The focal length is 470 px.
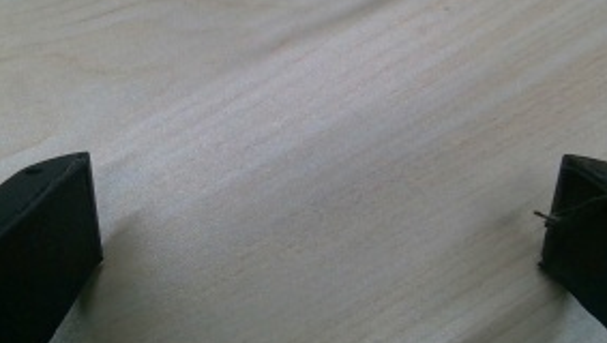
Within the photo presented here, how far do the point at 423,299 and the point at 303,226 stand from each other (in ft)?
0.096

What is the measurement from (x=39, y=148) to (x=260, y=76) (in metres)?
0.057

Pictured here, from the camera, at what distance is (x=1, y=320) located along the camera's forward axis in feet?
0.202

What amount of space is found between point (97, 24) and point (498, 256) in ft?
0.386

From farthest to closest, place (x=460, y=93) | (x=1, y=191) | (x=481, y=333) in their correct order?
1. (x=460, y=93)
2. (x=481, y=333)
3. (x=1, y=191)

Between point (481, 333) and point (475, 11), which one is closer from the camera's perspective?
point (481, 333)

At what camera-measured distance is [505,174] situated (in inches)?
4.39

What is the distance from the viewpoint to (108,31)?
0.124 metres

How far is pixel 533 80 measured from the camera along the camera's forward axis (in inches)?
4.80

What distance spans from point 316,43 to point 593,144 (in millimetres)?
73

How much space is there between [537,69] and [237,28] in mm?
80

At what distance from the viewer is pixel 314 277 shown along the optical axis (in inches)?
3.96

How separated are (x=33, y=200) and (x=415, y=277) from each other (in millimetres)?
75

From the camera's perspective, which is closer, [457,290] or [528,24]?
[457,290]

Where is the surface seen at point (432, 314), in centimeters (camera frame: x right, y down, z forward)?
(2.6, 2.9, 9.9)

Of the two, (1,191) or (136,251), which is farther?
(136,251)

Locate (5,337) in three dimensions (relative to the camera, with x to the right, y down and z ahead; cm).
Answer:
(-4.1, 2.3, 6.2)

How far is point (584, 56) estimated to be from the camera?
0.412ft

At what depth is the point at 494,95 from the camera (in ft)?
0.393

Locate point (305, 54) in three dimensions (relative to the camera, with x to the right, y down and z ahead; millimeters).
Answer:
(0, -31, 123)

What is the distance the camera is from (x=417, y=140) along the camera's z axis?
11.4cm

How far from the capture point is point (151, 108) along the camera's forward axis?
4.52 inches

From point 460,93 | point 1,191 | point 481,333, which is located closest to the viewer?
point 1,191
